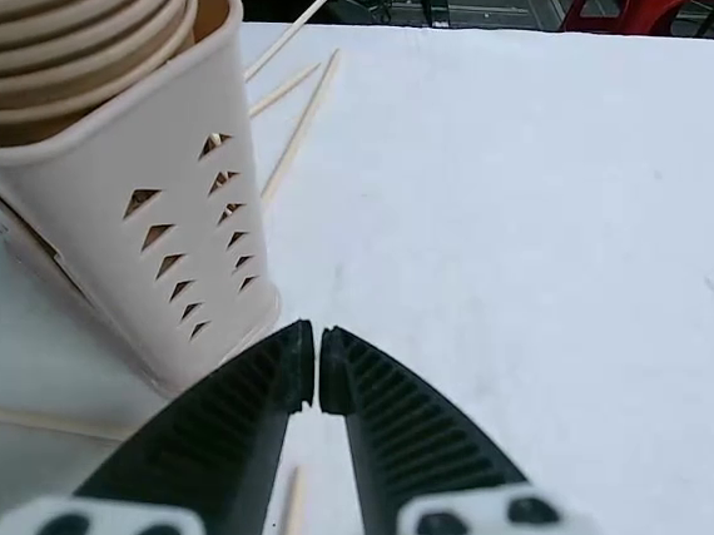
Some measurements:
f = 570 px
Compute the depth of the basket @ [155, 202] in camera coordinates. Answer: Roughly 15.4 cm
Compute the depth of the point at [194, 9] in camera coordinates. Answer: Roughly 13.1 cm
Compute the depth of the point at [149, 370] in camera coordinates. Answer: Roughly 24.3 cm
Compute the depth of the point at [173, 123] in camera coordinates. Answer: Roughly 13.8 cm
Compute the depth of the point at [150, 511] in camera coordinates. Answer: Roughly 7.6 cm
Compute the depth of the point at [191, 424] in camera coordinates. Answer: Roughly 9.9 cm
